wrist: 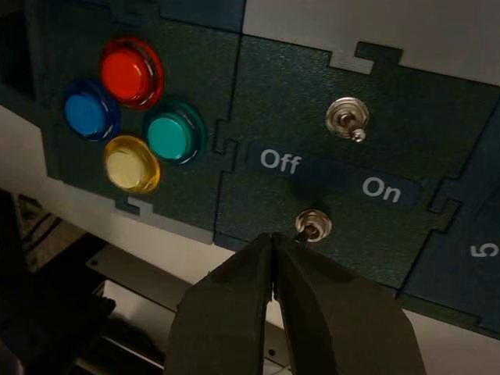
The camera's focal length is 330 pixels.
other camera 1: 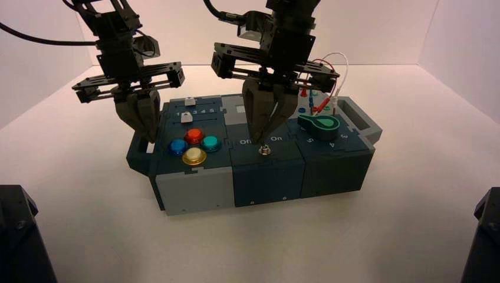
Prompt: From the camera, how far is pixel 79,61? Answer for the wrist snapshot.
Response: Its depth is about 16.3cm.

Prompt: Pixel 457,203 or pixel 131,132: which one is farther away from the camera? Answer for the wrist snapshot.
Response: I'd go with pixel 131,132.

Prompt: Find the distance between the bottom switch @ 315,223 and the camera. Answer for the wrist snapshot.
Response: The depth is 15.7cm.

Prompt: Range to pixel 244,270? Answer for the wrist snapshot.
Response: Pixel 244,270 sits about 9.8cm away.

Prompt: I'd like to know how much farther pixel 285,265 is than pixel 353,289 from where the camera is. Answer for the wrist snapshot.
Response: By about 2.6cm.

